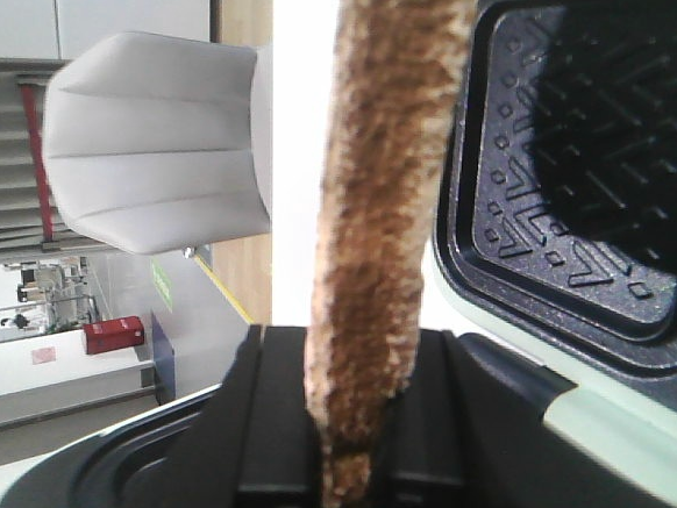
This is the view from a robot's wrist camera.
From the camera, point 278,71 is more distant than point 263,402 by 42.6 cm.
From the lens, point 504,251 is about 22.4 cm away.
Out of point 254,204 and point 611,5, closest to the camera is point 611,5.
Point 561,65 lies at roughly 19.2 cm from the camera.
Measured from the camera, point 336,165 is 7.9 cm away.
